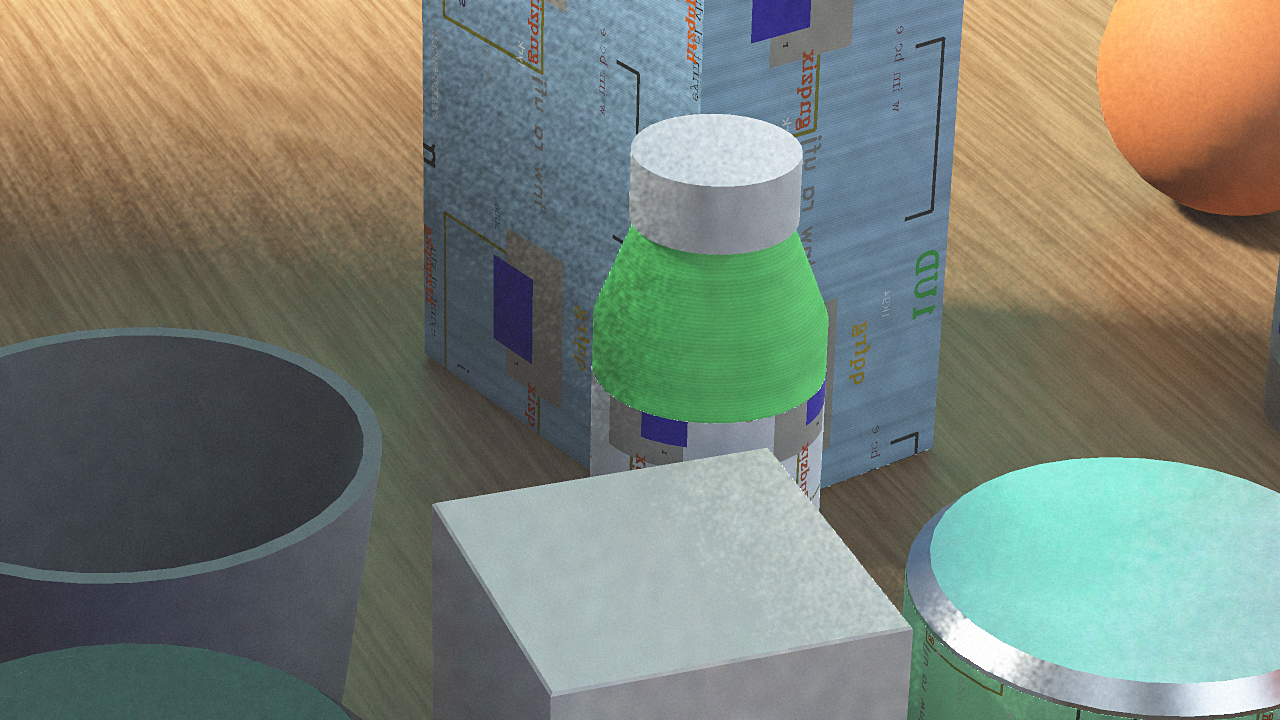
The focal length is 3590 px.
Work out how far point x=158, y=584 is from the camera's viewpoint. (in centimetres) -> 54.3
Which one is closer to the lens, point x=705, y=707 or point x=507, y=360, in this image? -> point x=705, y=707
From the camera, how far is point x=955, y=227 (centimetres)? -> 84.1
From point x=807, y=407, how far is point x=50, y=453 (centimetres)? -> 13.3
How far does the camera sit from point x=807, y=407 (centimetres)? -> 63.7
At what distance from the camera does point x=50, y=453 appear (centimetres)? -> 61.3
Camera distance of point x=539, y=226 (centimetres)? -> 72.7
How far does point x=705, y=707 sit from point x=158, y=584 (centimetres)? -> 8.9
